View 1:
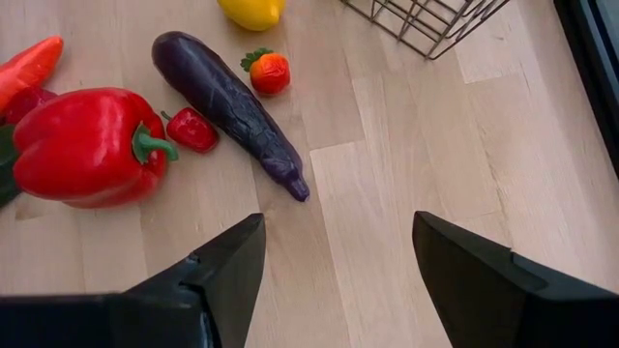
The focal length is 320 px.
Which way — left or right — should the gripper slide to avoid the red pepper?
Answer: right
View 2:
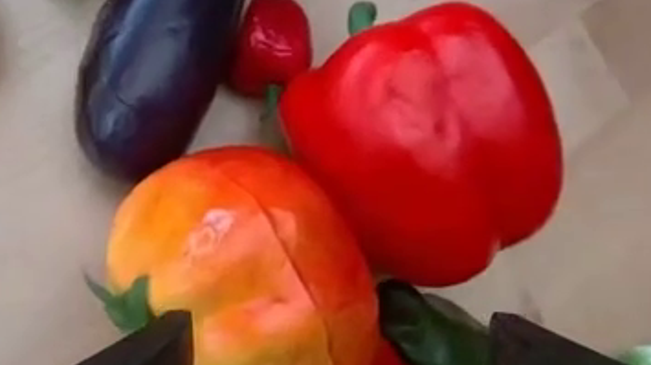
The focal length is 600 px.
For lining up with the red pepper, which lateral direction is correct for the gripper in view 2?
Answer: right
